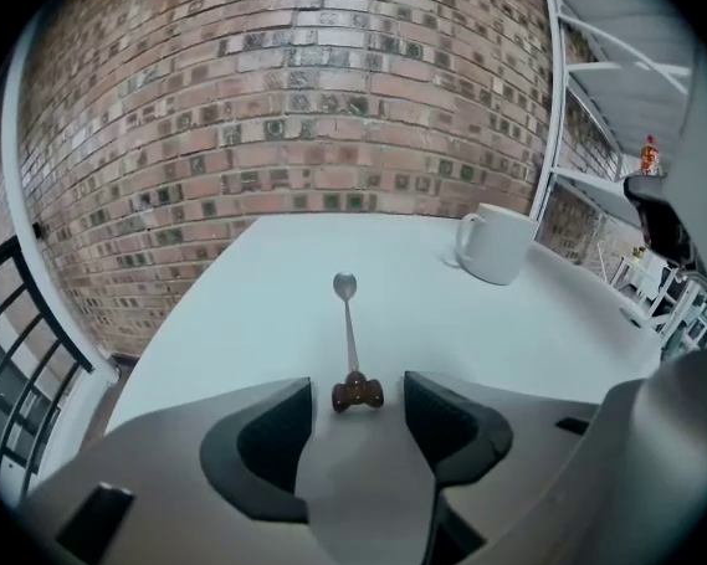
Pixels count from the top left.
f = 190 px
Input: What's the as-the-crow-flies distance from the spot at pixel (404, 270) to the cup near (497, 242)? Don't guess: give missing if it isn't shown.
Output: approx. 4.8 inches
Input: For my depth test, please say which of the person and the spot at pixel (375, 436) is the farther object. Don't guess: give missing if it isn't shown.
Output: missing
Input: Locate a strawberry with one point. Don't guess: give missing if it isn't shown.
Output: missing
